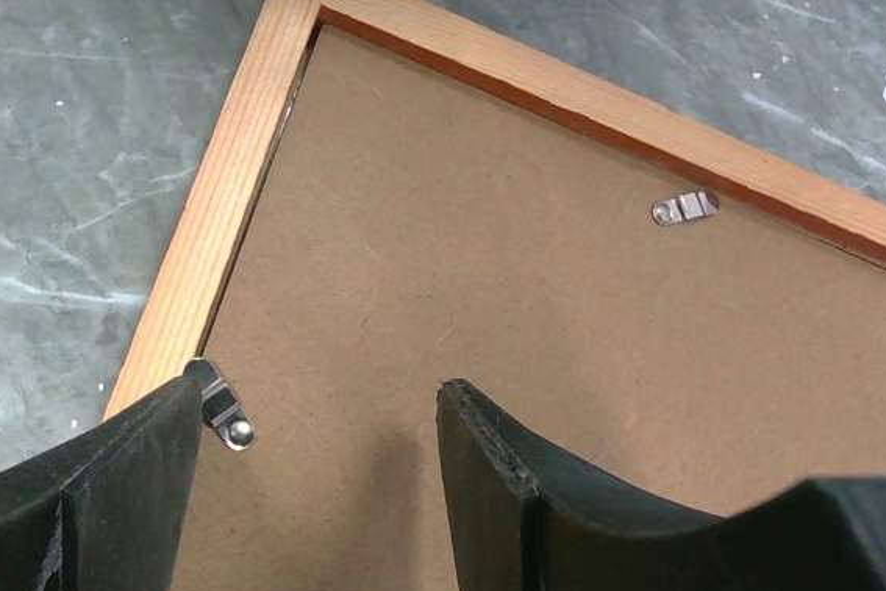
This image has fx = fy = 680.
quick check: the small metal clip seen at (224, 415) left or right of the tool tip
I'd say left.
